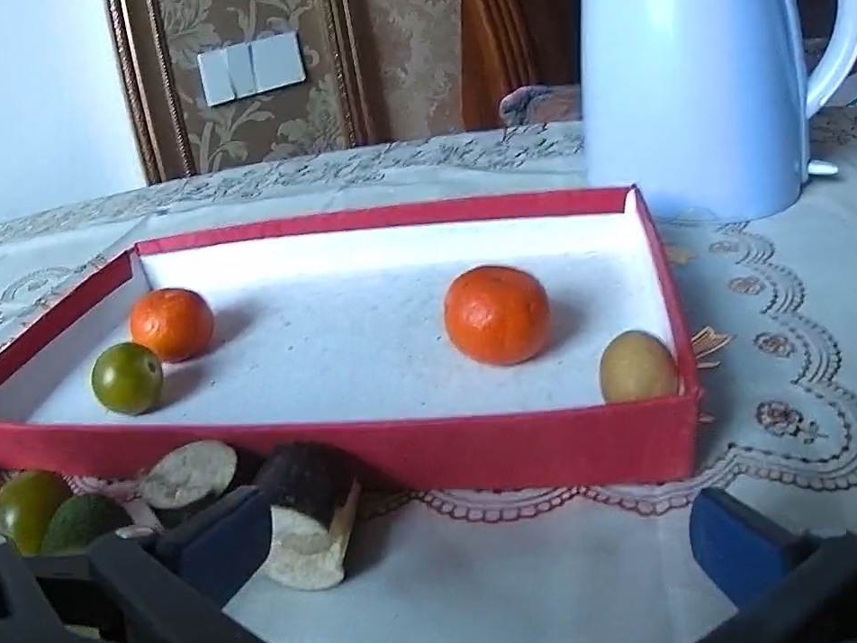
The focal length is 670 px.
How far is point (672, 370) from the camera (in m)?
0.22
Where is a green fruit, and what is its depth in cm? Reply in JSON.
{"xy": [128, 376], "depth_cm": 26.4}
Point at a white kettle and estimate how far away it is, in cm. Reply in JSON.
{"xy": [698, 96], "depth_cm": 36.5}
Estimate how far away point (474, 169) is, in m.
0.54
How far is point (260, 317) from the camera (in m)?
0.34
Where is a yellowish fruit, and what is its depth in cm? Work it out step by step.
Location: (637, 368)
Edge pixels: (598, 370), (673, 359)
Size in pixels = sqrt((673 - 598)^2 + (370 - 359)^2) = 76 px
Real size ≈ 2.5 cm
Distance = focal length * real size / size in pixels = 670 * 2.5 / 76 = 22.0 cm
